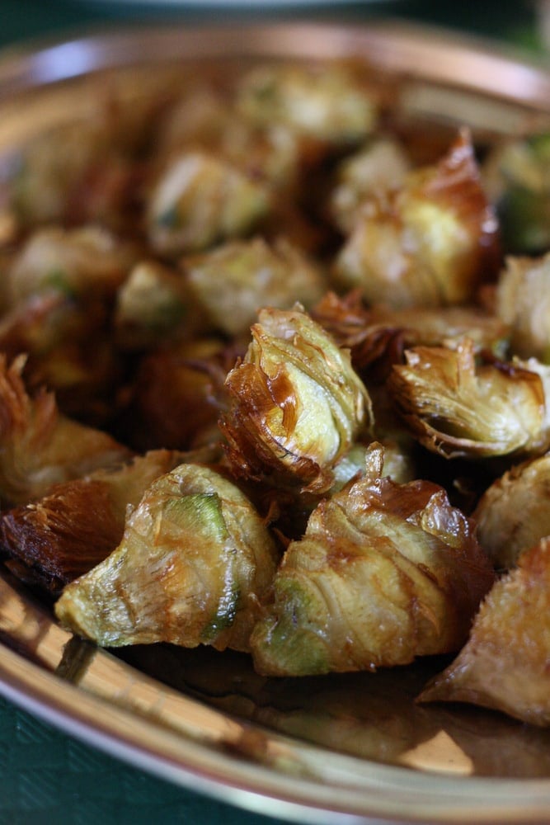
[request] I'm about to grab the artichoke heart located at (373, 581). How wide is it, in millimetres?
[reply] Something like 30 mm.
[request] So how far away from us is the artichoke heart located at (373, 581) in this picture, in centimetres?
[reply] Estimated at 21.8 cm.
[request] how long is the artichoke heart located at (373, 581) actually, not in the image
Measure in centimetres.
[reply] 4.2 cm end to end.
